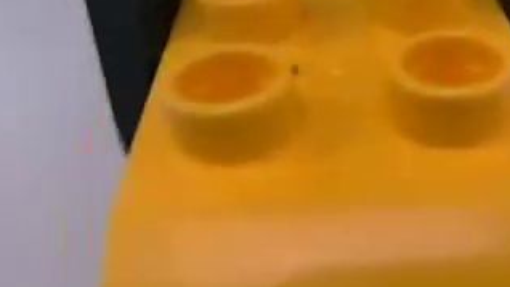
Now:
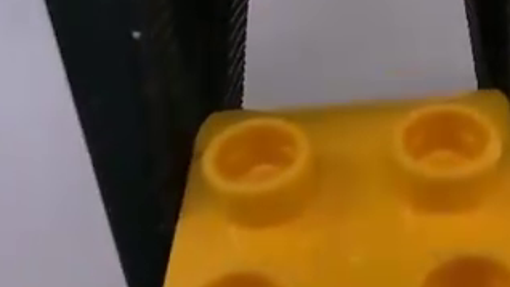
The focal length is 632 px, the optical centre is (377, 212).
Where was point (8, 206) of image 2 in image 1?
out of view
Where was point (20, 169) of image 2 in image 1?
out of view
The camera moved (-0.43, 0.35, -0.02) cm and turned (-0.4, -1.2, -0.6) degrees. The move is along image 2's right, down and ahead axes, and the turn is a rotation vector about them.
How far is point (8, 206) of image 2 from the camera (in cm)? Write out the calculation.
Match in image 1: out of view, so can't triangulate
Depth by eye: about 13.8 cm
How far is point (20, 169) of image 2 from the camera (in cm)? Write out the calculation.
Match in image 1: out of view, so can't triangulate
Depth by eye: about 14.5 cm
